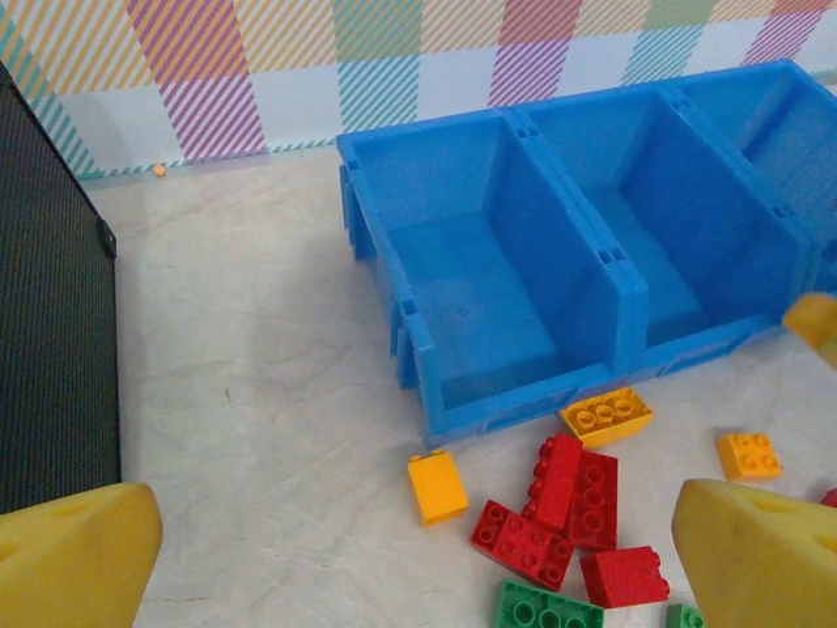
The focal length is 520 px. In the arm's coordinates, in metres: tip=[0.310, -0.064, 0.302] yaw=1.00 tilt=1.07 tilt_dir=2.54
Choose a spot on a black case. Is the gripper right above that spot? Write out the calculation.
Black case: pixel (52, 301)
Going straight down, the gripper lands: below the picture
Error right in the picture ≈ -0.210 m
Error up in the picture ≈ 0.162 m
Picture right, in the arm's axes = (cos(yaw), sin(yaw)) = (cos(1.00), sin(1.00)) = (0.540, 0.841)
Picture up, in the arm's axes = (-sin(yaw), cos(yaw)) = (-0.841, 0.540)
Move = error right * picture right + error up * picture up = -0.210 * (0.540, 0.841) + 0.162 * (-0.841, 0.540) = (-0.250, -0.089) m
Goal = tip + move = (0.310, -0.064) + (-0.250, -0.089) = (0.060, -0.153) m
Distance to move = sqrt((-0.250)^2 + (-0.089)^2) = 0.265 m
Lined up (within 0.02 m)? 0.265 >= 0.02, so no
